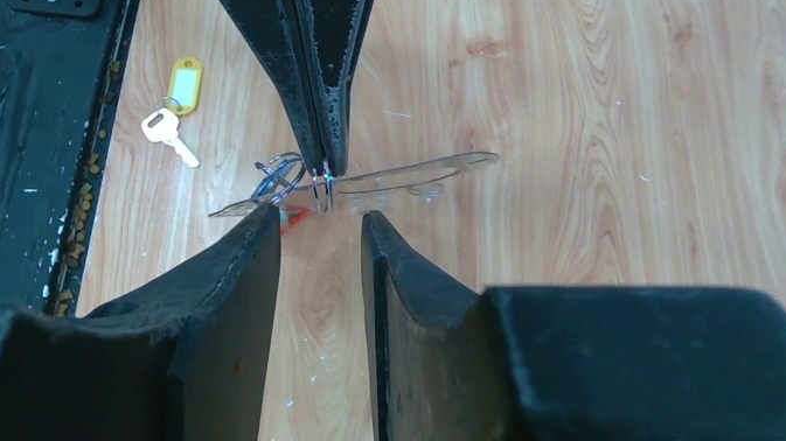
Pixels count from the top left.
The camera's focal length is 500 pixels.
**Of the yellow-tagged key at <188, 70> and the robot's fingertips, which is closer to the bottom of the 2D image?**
the robot's fingertips

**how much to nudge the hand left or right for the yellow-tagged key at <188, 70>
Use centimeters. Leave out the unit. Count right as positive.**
-11.1

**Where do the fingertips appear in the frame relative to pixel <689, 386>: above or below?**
above

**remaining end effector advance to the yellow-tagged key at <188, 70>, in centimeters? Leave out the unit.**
21.7

